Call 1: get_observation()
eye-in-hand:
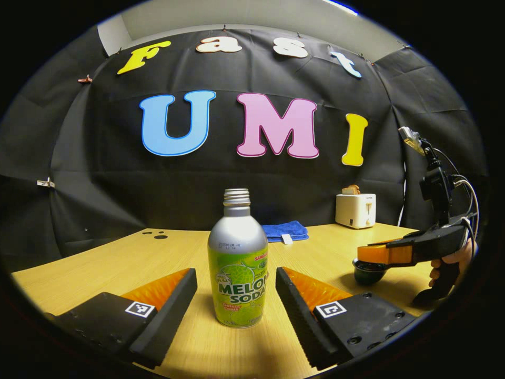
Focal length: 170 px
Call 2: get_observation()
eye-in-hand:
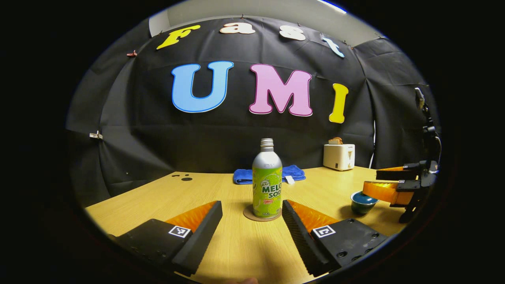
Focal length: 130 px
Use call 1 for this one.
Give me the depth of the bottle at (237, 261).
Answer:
Around 12.8 cm
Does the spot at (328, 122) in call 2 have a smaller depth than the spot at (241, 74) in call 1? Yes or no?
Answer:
No
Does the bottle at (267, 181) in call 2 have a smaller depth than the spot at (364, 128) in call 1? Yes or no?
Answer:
Yes
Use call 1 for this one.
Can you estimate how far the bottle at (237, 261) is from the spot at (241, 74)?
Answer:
Around 75.7 cm
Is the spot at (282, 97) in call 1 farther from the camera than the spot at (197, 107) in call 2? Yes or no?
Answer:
Yes
